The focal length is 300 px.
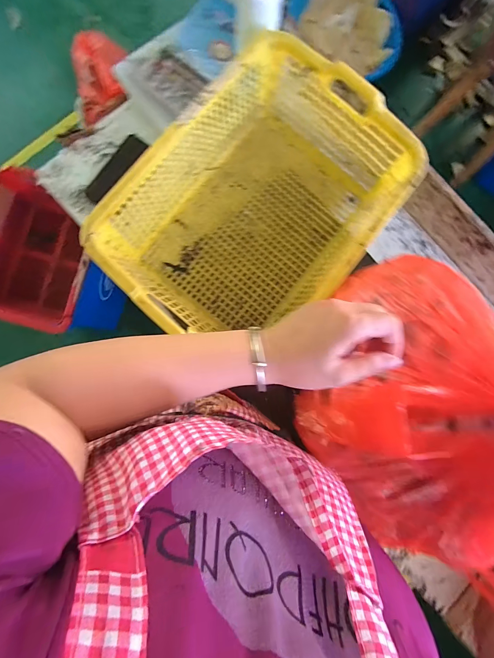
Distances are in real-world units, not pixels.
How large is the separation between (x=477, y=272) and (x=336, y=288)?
14.58 inches

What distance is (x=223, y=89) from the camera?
0.501 metres

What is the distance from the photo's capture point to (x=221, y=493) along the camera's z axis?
0.202 meters

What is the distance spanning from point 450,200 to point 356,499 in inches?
21.83

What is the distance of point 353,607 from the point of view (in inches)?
6.93

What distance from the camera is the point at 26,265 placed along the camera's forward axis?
85.0cm

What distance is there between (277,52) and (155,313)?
1.554ft

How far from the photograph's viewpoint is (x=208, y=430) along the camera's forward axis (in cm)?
21.6

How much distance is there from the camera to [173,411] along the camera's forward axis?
393mm

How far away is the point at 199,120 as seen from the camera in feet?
1.647

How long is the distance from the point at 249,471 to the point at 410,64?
212.6 cm

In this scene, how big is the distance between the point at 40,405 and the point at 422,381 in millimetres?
388

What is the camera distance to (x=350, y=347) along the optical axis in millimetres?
263

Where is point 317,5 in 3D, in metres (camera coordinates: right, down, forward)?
(0.314, -1.431, 1.347)

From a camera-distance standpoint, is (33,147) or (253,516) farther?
(33,147)

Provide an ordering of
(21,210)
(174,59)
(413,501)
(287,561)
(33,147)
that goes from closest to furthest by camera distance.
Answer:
(287,561), (413,501), (174,59), (21,210), (33,147)

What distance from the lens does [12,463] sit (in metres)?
0.152

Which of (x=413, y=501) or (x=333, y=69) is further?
(x=333, y=69)

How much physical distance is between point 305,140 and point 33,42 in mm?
1389

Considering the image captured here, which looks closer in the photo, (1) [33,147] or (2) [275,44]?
(2) [275,44]

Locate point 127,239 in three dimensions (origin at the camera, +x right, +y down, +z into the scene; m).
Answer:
(-0.201, -0.150, 0.513)

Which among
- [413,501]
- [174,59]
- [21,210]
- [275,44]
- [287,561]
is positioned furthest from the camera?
[21,210]

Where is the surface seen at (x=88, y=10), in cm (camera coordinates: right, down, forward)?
(-68.5, -137.5, 131.5)
